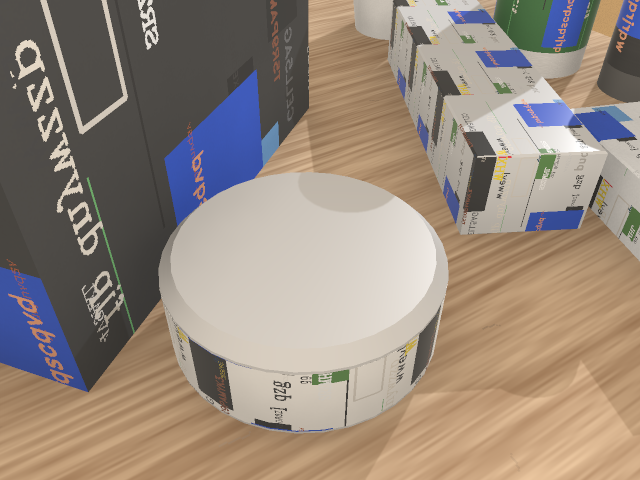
Pixel <261, 406> is at a depth of 0.15 m.
Comparing the box located at <490, 121> with pixel <237, 436>, the nearer to the camera is pixel <237, 436>.
The camera's distance to pixel <606, 16> comes out to 1.66 m.
